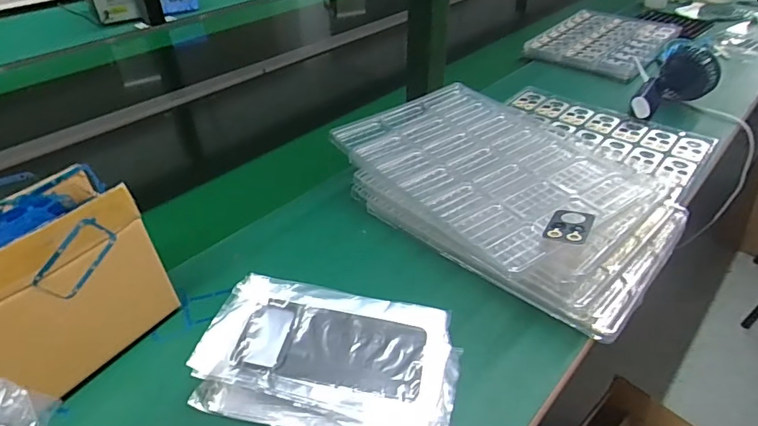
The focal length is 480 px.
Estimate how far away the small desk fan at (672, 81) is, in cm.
76.5
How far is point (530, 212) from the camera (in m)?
0.54
